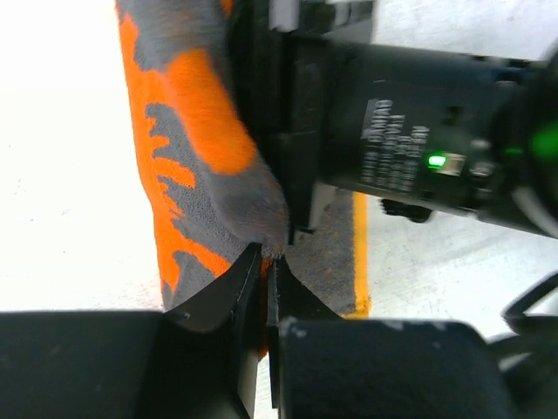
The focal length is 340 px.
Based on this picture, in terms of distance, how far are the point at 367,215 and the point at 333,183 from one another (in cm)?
10.7

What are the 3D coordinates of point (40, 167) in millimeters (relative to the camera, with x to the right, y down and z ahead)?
(-138, -27, 197)

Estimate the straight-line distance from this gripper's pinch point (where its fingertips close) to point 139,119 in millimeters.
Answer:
98

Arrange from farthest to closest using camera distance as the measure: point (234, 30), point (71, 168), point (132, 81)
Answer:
point (71, 168) → point (132, 81) → point (234, 30)

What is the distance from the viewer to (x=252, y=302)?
0.091 meters

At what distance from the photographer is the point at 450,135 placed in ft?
0.340

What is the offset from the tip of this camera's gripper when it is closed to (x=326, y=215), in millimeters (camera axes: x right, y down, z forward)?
(37, -16, 75)

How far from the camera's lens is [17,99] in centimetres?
18.5

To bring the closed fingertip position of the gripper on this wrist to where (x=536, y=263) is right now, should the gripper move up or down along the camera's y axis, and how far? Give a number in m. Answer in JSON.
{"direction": "down", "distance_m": 0.021}

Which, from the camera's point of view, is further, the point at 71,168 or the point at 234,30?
the point at 71,168

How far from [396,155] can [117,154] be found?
0.526 feet

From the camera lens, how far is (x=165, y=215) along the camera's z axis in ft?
0.617

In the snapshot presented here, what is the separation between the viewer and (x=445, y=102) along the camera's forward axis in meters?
0.104

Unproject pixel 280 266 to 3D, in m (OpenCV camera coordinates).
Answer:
(0.001, 0.017, 0.113)

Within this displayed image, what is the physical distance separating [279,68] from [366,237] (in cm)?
15.5

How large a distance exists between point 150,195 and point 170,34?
90mm

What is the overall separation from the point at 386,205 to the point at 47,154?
0.188 meters

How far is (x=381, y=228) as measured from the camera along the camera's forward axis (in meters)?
0.235

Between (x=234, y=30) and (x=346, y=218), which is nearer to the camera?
(x=234, y=30)

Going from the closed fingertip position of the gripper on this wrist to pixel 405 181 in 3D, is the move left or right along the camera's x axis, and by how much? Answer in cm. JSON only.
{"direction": "right", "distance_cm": 4.9}

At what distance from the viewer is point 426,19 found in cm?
19.4

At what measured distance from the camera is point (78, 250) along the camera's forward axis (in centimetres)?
21.6

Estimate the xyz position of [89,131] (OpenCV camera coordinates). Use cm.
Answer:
(-10.7, -4.7, 19.4)

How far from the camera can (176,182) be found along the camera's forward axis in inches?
6.81

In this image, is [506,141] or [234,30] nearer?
[506,141]

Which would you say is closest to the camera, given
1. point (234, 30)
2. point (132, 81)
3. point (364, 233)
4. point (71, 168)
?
point (234, 30)

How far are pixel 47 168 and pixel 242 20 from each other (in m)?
0.152
